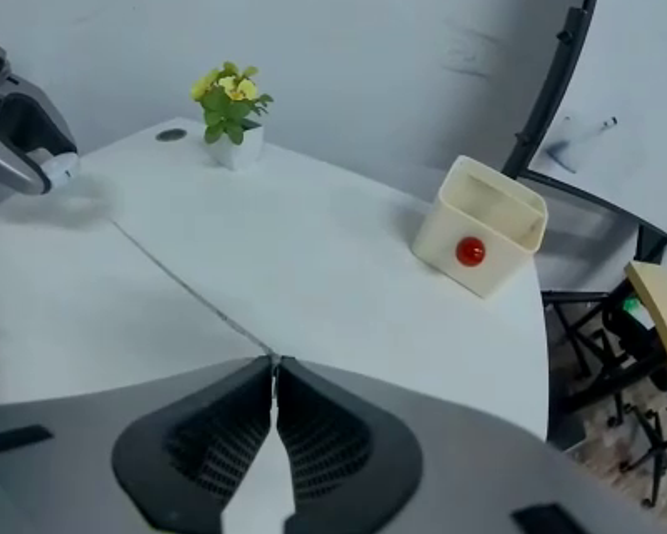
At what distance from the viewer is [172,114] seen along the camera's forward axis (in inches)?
21.54

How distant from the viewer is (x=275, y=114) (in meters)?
0.605

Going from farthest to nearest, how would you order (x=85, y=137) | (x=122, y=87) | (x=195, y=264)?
(x=85, y=137), (x=122, y=87), (x=195, y=264)

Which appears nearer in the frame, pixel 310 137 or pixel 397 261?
pixel 397 261

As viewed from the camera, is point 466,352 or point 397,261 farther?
point 397,261

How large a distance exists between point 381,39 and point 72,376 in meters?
0.810

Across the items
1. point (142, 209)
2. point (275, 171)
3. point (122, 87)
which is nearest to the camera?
point (142, 209)

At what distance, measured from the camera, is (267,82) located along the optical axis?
1.744 ft

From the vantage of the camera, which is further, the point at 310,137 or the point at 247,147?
the point at 310,137

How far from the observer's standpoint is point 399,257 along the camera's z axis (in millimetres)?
309

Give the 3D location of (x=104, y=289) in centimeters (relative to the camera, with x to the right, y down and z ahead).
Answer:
(-22.8, 3.0, 19.1)

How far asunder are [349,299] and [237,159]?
0.271 metres

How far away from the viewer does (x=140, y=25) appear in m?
0.339

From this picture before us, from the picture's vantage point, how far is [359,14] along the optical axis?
426 mm

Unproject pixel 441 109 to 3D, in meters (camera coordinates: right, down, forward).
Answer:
(0.324, -0.435, 0.629)

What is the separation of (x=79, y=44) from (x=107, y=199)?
0.629 meters

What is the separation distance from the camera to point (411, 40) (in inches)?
18.97

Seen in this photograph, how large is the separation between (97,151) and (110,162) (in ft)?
0.285

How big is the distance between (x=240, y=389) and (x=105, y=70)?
34.97 inches

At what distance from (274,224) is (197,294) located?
0.424 ft

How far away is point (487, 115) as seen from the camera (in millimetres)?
641

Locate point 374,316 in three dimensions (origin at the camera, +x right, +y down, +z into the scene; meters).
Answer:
(0.040, 0.048, 0.250)

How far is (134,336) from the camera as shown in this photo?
0.579ft
